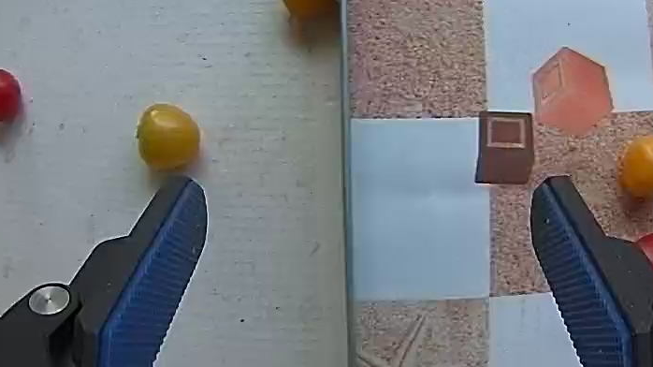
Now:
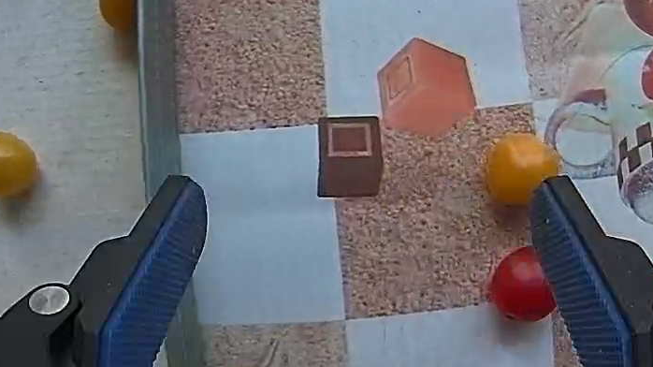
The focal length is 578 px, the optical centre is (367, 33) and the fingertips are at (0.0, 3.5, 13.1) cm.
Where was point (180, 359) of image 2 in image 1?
[324, 335]
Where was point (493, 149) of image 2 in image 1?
[628, 149]
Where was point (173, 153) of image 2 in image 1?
[346, 136]
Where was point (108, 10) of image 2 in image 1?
out of view
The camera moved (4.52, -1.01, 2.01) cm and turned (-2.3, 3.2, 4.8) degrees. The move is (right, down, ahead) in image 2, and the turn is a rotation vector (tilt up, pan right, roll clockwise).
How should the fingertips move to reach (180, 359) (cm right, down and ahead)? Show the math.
Same point in image 1: (324, 335)
Lens distortion: too large to triangulate
Depth by eye ≈ 13.6 cm
Right of the camera ≈ -5.2 cm
Down from the camera ≈ 9.1 cm
From the fingertips = (right, down, depth) - fingertips = (-5.2, 9.1, 13.6) - (0.0, 3.5, 13.1) = (-5.2, 5.6, 0.5) cm
Would closing now pinch that exact spot? no
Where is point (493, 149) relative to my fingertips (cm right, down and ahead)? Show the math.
Same point in image 1: (628, 149)
Lens distortion: too large to triangulate
Depth by eye ≈ 16.8 cm
Right of the camera ≈ 3.8 cm
Down from the camera ≈ 3.5 cm
From the fingertips = (right, down, depth) - fingertips = (3.8, 3.5, 16.8) - (0.0, 3.5, 13.1) = (3.8, 0.0, 3.7) cm
Would closing now pinch that exact spot? no
